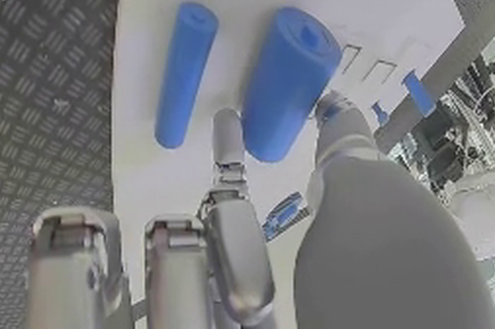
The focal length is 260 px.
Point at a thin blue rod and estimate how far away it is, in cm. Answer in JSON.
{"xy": [186, 69], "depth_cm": 8.5}
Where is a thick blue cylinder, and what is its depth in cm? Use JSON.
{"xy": [290, 81], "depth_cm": 10.9}
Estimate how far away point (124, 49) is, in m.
0.079
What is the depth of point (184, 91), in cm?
9.1
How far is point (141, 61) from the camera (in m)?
0.087
